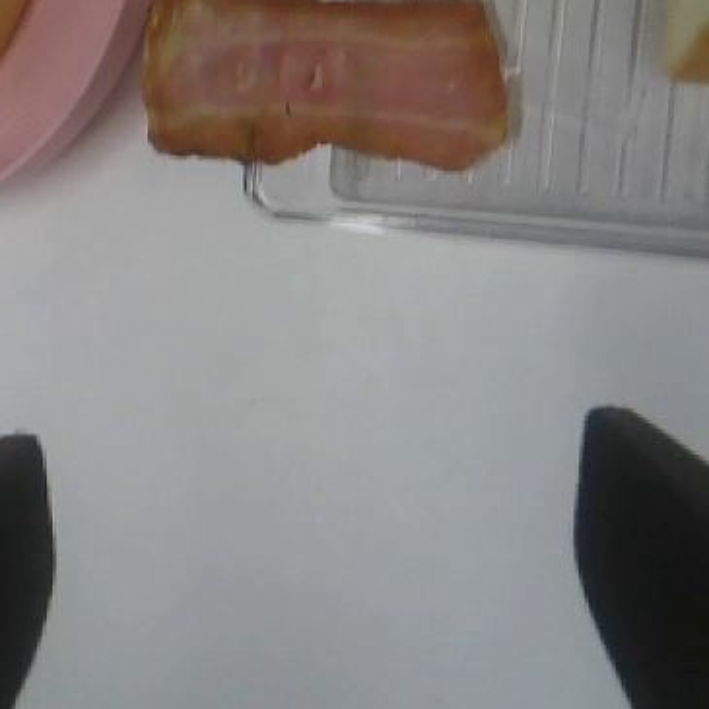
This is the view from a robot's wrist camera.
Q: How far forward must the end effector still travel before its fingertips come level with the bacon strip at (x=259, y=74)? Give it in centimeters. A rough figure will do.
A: Approx. 14 cm.
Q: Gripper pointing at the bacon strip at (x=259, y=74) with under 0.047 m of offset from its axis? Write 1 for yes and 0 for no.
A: 1
